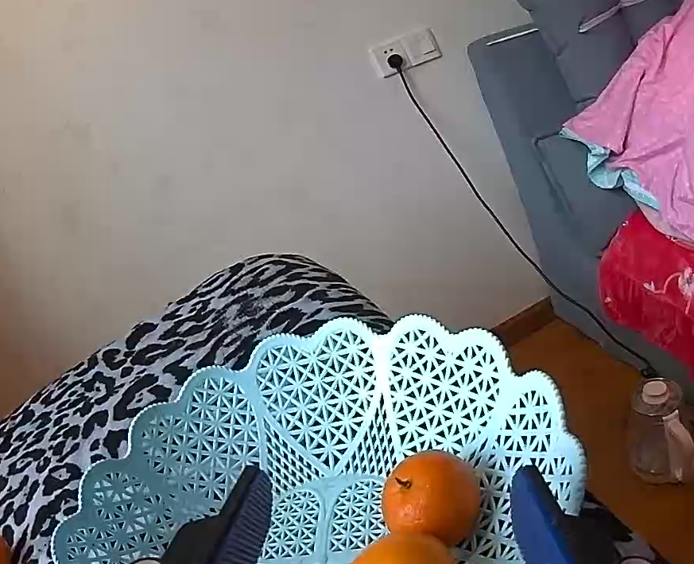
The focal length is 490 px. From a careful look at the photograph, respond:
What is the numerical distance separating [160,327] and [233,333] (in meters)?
0.164

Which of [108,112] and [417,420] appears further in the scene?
[108,112]

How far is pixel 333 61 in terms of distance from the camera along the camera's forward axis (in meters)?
1.141

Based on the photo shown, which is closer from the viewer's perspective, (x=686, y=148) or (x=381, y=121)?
(x=686, y=148)

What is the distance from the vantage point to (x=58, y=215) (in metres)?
1.074

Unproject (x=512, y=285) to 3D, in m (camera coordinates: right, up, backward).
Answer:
(0.481, -0.004, -1.376)

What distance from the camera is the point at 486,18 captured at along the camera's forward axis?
3.872ft

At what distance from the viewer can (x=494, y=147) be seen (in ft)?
4.148

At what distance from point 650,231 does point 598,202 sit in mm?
166

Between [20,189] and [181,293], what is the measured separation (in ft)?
1.720

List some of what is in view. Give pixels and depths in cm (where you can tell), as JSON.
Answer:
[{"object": "power cord", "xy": [497, 220]}, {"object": "light blue lattice basket", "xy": [313, 389], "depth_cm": 25.1}, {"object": "clear bottle", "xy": [659, 433]}]

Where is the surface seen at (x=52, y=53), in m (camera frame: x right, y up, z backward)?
(-0.736, 0.594, -0.964)

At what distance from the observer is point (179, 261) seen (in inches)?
46.12

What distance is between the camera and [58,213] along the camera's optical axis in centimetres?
107.2

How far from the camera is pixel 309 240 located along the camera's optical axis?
1.228 metres

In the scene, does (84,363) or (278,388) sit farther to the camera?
(84,363)

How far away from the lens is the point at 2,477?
39.6 centimetres

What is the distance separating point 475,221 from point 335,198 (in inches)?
15.38
